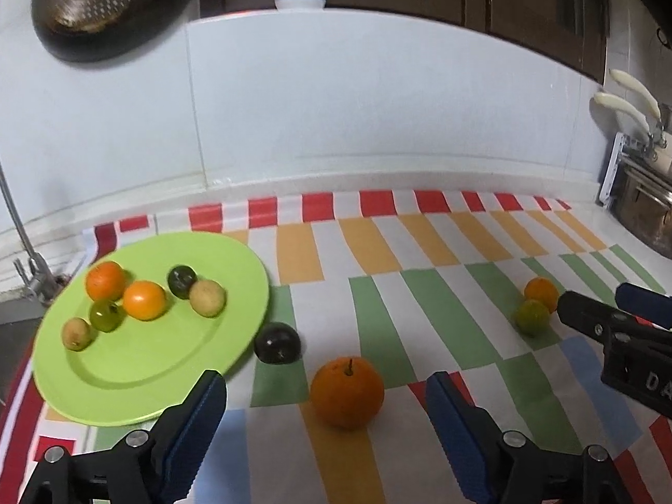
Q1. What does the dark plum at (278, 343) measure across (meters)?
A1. The width across the dark plum at (278, 343) works out to 0.030 meters.

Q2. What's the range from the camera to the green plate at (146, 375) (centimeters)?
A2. In this image, the depth of the green plate at (146, 375) is roughly 18.9 centimeters.

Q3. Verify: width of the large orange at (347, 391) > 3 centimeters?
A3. yes

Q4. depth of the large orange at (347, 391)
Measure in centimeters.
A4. The distance between the lens and the large orange at (347, 391) is 15.6 centimeters.

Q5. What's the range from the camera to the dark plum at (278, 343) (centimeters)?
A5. The dark plum at (278, 343) lies at roughly 19.4 centimeters from the camera.

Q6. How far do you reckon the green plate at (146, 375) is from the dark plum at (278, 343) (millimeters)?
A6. Measured in 3D, the distance from the green plate at (146, 375) to the dark plum at (278, 343) is 98 millimeters.

